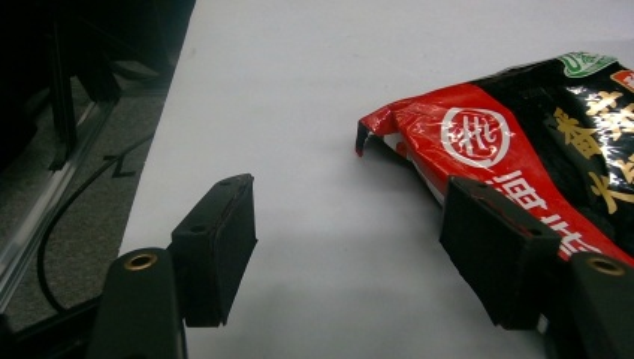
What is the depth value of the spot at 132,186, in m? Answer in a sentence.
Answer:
The spot at 132,186 appears at a camera distance of 0.920 meters.
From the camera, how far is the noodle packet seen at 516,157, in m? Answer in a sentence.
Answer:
The noodle packet seen at 516,157 has a depth from the camera of 0.125 meters.
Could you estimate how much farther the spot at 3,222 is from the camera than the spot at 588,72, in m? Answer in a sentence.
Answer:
The spot at 3,222 is more remote from the camera than the spot at 588,72 by 0.680 meters.
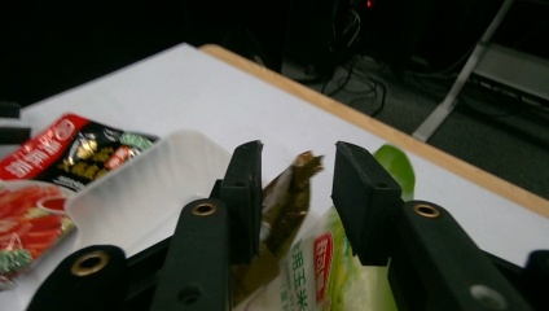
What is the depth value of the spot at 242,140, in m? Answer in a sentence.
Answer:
The spot at 242,140 appears at a camera distance of 0.397 meters.
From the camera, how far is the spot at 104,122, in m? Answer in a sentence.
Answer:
The spot at 104,122 has a depth from the camera of 0.422 meters.
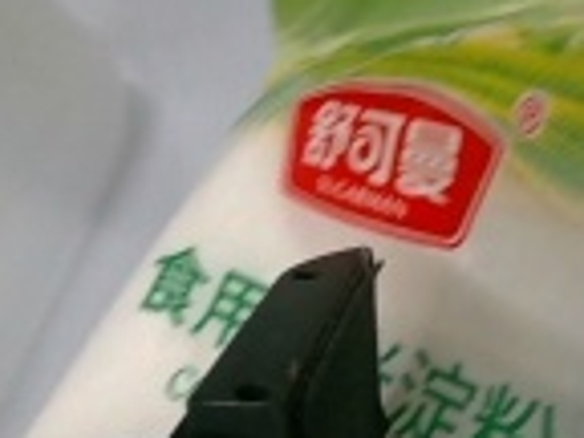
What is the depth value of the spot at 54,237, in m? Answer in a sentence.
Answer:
The spot at 54,237 appears at a camera distance of 0.193 meters.
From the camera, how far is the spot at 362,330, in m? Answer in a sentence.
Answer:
The spot at 362,330 has a depth from the camera of 0.088 meters.
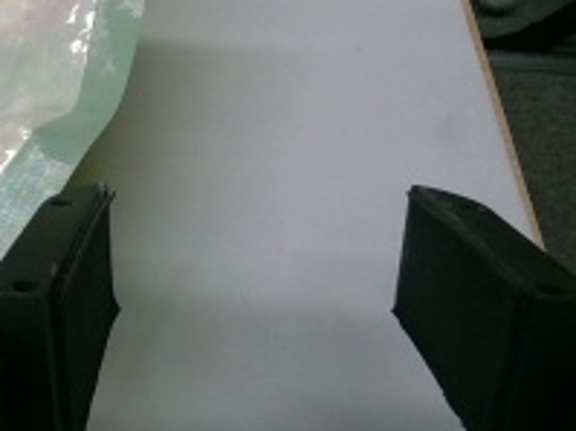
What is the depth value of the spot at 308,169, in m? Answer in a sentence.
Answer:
The spot at 308,169 appears at a camera distance of 0.165 meters.
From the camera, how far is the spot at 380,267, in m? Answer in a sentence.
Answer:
The spot at 380,267 has a depth from the camera of 0.147 meters.
